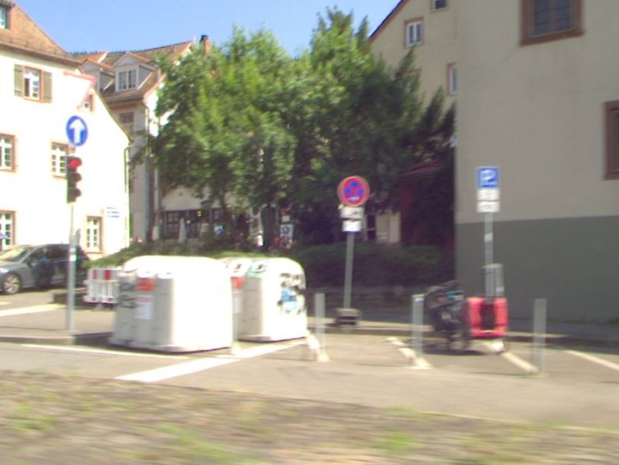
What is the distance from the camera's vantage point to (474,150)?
18.9 metres

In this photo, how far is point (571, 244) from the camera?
683 inches

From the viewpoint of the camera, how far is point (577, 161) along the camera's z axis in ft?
57.1

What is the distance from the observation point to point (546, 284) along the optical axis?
57.8 feet

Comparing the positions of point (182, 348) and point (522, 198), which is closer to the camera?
point (182, 348)

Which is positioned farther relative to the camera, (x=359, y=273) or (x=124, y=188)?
(x=124, y=188)

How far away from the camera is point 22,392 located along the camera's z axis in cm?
608

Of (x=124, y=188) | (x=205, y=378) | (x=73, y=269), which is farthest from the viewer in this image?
(x=124, y=188)

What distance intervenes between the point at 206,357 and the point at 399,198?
429 inches

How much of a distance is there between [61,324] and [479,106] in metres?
11.2

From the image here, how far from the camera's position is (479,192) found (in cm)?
1879

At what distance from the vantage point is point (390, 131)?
65.5 ft

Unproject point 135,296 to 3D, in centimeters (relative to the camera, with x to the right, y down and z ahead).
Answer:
(-295, 104, 1263)

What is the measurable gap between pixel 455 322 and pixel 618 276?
5.84 meters

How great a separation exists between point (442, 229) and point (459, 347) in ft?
27.1

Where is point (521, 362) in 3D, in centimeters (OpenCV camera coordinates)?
(341, 201, 1176)

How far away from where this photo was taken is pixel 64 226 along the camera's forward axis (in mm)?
33608

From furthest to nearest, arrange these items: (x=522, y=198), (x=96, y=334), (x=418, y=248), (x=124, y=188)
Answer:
(x=124, y=188) > (x=418, y=248) > (x=522, y=198) > (x=96, y=334)

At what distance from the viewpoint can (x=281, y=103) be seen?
19928mm

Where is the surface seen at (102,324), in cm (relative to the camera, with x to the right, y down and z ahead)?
(-432, 185, 1547)

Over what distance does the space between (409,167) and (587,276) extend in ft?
20.1

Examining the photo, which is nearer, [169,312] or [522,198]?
[169,312]

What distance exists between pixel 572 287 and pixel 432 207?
540cm
